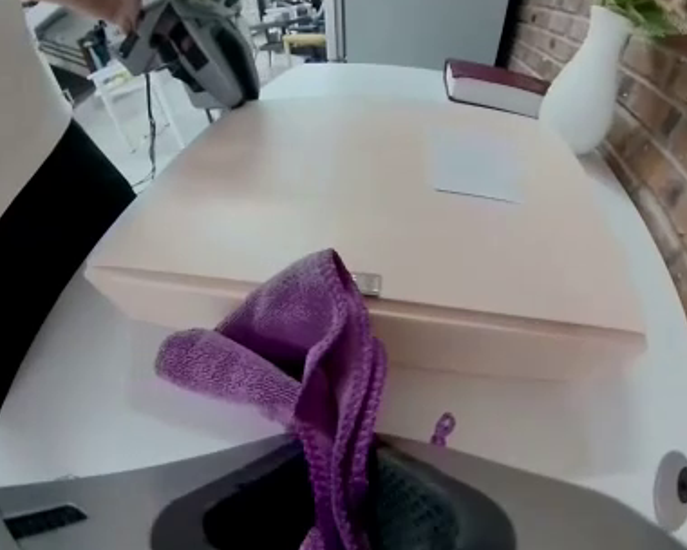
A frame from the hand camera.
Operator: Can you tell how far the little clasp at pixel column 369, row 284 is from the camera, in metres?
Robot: ~0.114 metres
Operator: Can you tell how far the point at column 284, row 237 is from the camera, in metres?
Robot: ~0.133 metres
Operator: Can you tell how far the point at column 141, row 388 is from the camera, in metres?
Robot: ~0.158 metres
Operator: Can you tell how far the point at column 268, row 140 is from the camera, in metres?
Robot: ~0.200 metres
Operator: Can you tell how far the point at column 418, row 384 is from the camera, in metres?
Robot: ~0.152 metres
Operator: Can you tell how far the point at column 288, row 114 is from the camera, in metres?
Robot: ~0.232 metres
